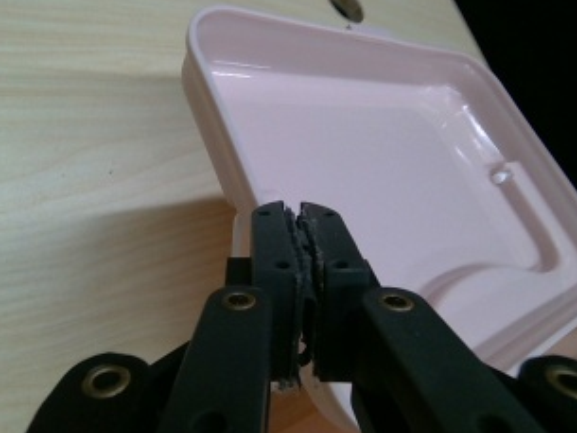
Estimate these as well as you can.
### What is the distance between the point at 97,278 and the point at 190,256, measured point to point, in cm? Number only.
5.0

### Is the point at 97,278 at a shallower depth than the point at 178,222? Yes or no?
yes

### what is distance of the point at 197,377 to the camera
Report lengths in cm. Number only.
5.4

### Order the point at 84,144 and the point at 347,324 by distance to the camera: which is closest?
point at 347,324

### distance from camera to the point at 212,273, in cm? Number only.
22.7

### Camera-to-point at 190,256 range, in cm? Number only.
22.3

